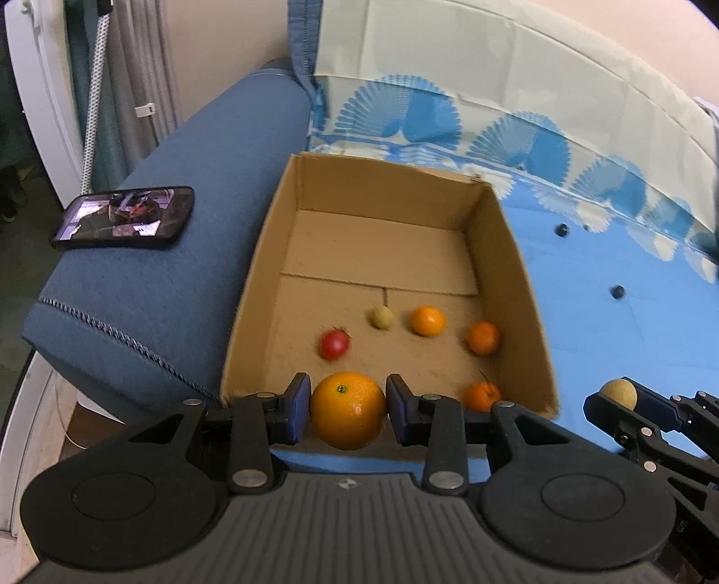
Prompt: More than 400 millimeters between the camera and the spot at (540, 235)?
Response: yes

Prompt: More than 350 millimeters between the camera and the spot at (531, 72)?
Response: yes

Prompt: More than 300 millimeters between the camera and the spot at (607, 164)?
Response: yes

Prompt: More than 200 millimeters between the camera and the spot at (254, 220)?
Response: yes

